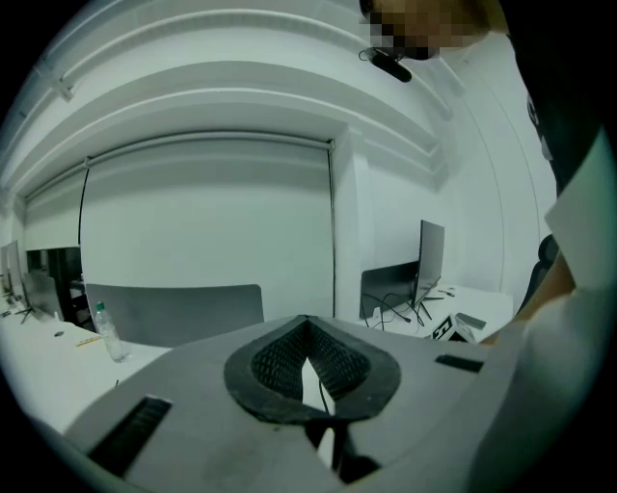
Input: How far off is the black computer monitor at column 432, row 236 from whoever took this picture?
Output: 57.6 cm
